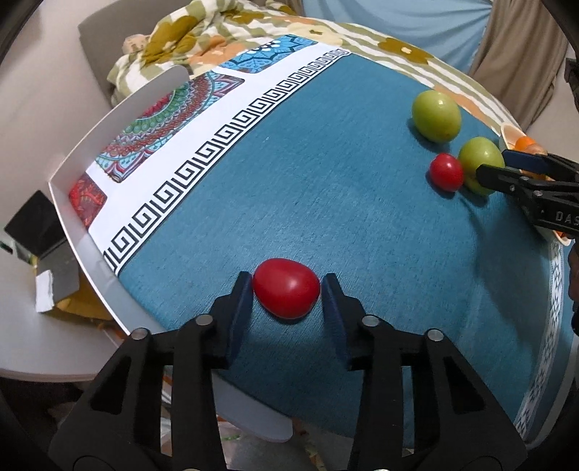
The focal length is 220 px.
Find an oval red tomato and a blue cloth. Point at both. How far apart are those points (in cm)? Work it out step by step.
Oval red tomato: at (286, 288), depth ≈ 10.4 cm
Blue cloth: at (326, 181), depth ≈ 16.0 cm
Offset across the image ≈ 6.8 cm
Depth offset = 16.0 - 10.4 = 5.6 cm
Total distance = √(offset across the image² + depth offset²) = √(6.8² + 5.6²) = 8.8 cm
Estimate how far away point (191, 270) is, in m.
0.128
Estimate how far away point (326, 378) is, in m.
0.101
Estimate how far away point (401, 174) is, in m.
0.166
